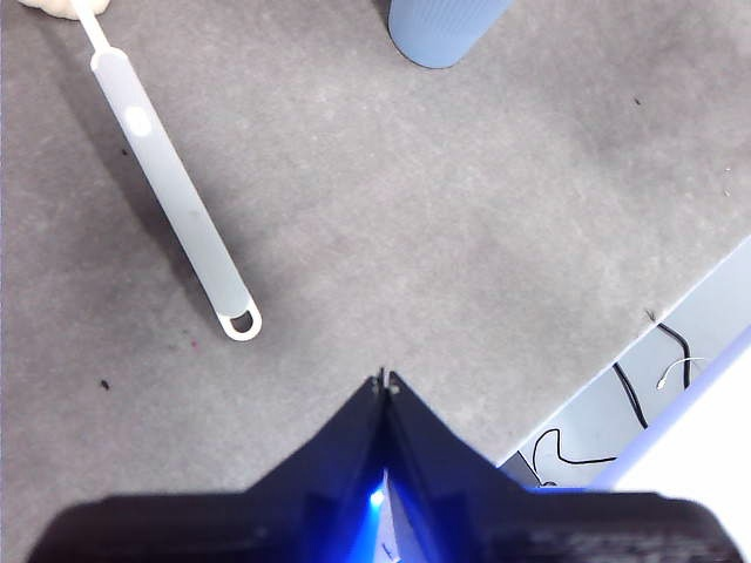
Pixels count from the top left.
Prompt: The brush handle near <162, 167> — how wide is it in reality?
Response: 1.8 centimetres

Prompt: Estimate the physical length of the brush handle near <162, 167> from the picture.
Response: 16.5 centimetres

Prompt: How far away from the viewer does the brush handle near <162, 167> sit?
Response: 27.0 centimetres

